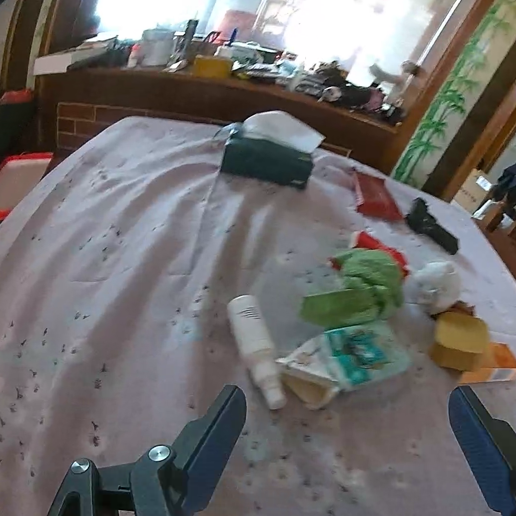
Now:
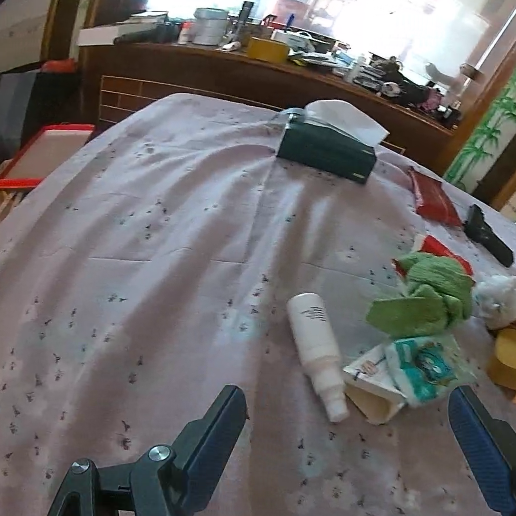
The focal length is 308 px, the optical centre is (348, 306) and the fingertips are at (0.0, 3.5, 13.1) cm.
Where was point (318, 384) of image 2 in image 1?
[255, 376]
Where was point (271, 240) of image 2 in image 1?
[212, 251]
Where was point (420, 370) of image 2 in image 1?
[352, 356]
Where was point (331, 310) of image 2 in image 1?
[268, 309]
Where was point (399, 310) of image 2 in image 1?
[330, 303]
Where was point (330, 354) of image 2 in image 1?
[263, 348]
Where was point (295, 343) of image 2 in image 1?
[235, 341]
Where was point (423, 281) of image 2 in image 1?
[353, 274]
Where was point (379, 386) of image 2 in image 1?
[312, 374]
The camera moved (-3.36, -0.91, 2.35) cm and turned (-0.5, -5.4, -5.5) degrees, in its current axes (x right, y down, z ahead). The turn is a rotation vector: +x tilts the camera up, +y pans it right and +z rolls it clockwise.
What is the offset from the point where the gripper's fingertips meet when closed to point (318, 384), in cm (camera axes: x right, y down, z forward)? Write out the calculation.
Match in image 1: (255, 376)
Lens distortion: too large to triangulate
Depth ≈ 21.3 cm
Right of the camera ≈ -2.1 cm
Down from the camera ≈ 5.6 cm
From the fingertips = (right, down, depth) - fingertips = (-2.1, 5.6, 21.3) - (0.0, 3.5, 13.1) = (-2.1, 2.1, 8.2) cm
Between the fingers? no
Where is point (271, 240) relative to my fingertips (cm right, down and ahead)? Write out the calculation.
Match in image 1: (212, 251)
Lens distortion: too large to triangulate
Depth ≈ 29.0 cm
Right of the camera ≈ -7.5 cm
Down from the camera ≈ -6.5 cm
From the fingertips = (right, down, depth) - fingertips = (-7.5, -6.5, 29.0) - (0.0, 3.5, 13.1) = (-7.5, -10.0, 15.9) cm
Between the fingers? no
